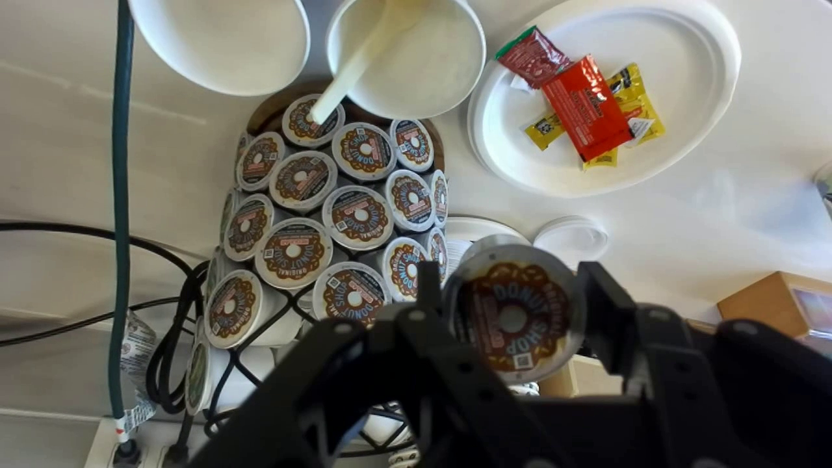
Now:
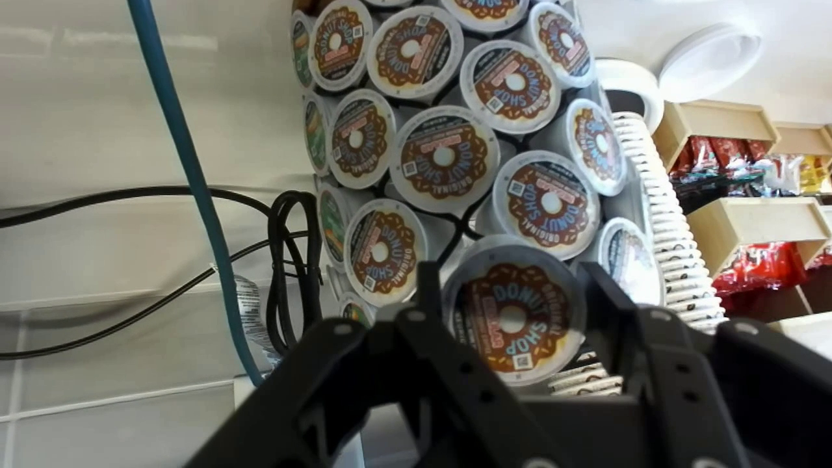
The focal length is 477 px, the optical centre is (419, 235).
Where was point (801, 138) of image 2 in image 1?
hidden
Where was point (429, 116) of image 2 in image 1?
[294, 222]
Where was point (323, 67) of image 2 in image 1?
[245, 172]
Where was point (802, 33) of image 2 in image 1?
[643, 238]
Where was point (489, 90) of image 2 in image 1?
[340, 215]
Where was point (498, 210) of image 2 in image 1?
[316, 293]
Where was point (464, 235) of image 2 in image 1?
[291, 308]
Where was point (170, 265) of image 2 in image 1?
[85, 299]
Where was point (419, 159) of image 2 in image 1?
[277, 248]
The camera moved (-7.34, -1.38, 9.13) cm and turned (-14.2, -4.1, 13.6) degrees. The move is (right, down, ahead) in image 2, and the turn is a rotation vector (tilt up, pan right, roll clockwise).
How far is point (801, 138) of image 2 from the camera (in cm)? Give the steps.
In image 1: hidden, so can't triangulate
Estimated depth ≈ 63.9 cm
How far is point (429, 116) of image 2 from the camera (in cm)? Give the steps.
In image 1: (294, 222)
Lens distortion: small
Without the rotation = (294, 222) rotated by (14.2, 4.1, -13.6) degrees = (313, 130)
Parallax in x = 313 − 429 = -116 px
Pixels from centre = 313 − 419 = -106 px
Depth = (focal length × move right − pixels from centre × move ahead) ÷ parallax = (477 × (-7.34) − (-106) × 9.13) ÷ (-116) = (-3501.18 − (-967.78)) ÷ (-116) = -2533.4 ÷ (-116) = 21.8 cm
